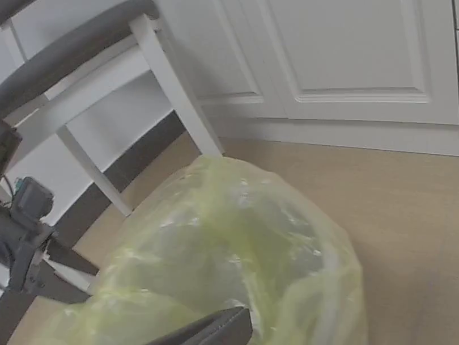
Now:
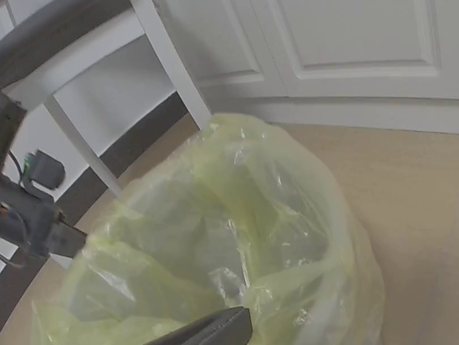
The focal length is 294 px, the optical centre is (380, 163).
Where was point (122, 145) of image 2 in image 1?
[125, 161]
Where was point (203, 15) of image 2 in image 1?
[204, 38]
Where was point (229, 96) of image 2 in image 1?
[230, 115]
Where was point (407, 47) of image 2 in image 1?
[400, 76]
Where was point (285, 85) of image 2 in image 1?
[284, 107]
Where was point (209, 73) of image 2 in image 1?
[210, 93]
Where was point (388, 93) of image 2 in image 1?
[382, 117]
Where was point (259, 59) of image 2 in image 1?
[259, 82]
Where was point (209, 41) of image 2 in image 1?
[211, 63]
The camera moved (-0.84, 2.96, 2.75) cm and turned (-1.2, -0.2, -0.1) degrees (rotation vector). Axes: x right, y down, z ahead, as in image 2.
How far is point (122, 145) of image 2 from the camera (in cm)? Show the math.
Match in image 1: (125, 161)
Lens distortion: too large to triangulate
Depth by eye: about 75.3 cm
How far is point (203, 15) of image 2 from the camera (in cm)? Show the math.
Match in image 1: (204, 38)
Lens distortion: too large to triangulate
Depth by eye: about 55.8 cm
